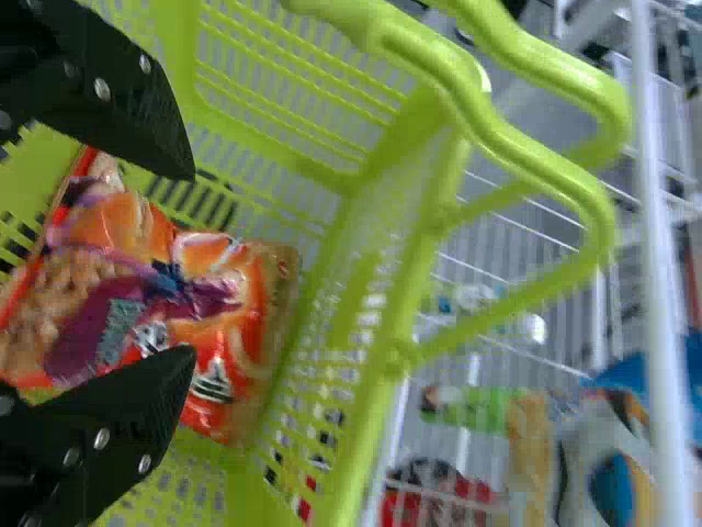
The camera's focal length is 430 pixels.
Query: How much farther off is pixel 552,407 than pixel 672,377?
A: 13.8 cm
B: 22.6 cm
Result: B: 22.6 cm
Query: Which lies at the greater depth: pixel 675,366 or pixel 548,444?
A: pixel 548,444
B: pixel 675,366
Result: A: pixel 548,444
Query: how far between pixel 552,407 and pixel 539,478
A: 13.8 cm
B: 2.9 cm
C: 1.3 cm
D: 6.3 cm
Result: D: 6.3 cm
Query: Which is closest to the camera between pixel 524,489 and pixel 98,466?
A: pixel 98,466
B: pixel 524,489
Result: A: pixel 98,466
Query: Depth estimate for pixel 539,478, please.
A: 26.0 cm
B: 37.8 cm
Result: B: 37.8 cm
